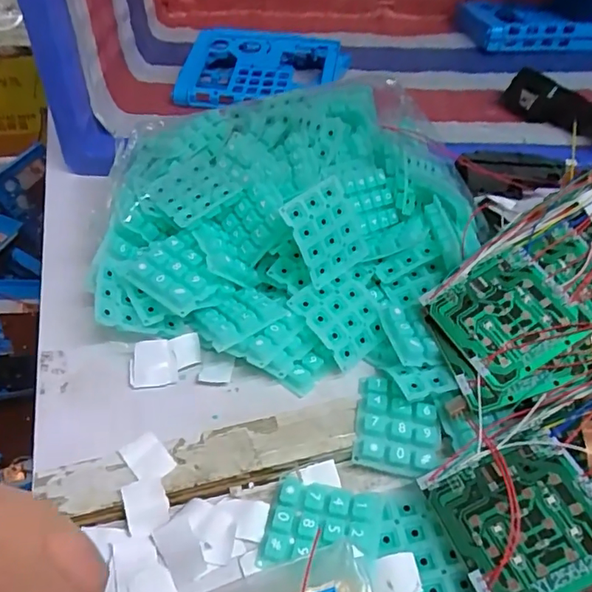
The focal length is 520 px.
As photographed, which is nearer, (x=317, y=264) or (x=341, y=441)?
(x=341, y=441)

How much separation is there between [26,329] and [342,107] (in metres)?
0.491

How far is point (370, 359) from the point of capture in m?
0.337

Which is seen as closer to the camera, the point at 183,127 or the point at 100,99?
the point at 183,127

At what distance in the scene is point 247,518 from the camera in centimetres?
27.6

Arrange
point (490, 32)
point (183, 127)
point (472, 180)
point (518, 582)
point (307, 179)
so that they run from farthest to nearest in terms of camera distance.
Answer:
point (490, 32)
point (472, 180)
point (183, 127)
point (307, 179)
point (518, 582)

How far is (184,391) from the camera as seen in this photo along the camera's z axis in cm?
31.9

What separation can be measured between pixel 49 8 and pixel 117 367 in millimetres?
267

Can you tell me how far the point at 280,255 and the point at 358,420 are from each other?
0.123 m

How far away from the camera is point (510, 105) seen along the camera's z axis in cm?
55.2

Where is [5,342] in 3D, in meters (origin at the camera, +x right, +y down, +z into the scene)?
(-0.358, 0.058, 0.640)

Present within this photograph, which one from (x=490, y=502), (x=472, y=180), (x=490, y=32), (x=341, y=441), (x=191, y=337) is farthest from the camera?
(x=490, y=32)

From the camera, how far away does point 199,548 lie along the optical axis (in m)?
0.261

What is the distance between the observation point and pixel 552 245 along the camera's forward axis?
0.326m

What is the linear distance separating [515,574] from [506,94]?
1.608 feet

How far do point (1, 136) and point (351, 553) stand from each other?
4.906 feet

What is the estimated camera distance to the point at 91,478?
0.274 metres

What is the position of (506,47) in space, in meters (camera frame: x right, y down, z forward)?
(0.279, -0.330, 0.689)

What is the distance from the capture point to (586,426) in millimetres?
259

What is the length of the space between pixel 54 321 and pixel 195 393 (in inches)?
4.49

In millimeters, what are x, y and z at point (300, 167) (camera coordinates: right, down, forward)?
(3, -93, 375)

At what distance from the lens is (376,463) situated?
29.2cm

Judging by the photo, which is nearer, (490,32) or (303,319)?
(303,319)
